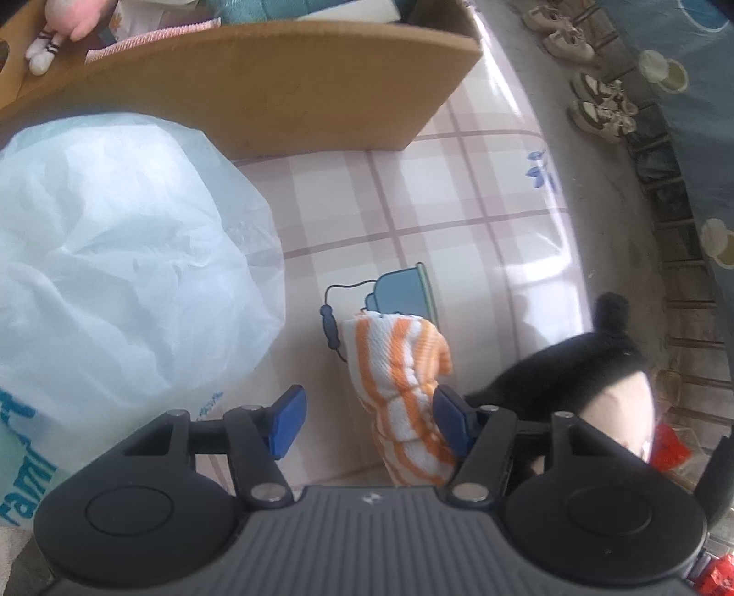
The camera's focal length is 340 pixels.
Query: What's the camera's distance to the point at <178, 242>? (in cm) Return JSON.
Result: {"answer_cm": 9.8}
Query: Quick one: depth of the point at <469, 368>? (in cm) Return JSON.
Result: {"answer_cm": 23.8}
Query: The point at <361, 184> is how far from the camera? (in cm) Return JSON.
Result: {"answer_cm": 22.7}
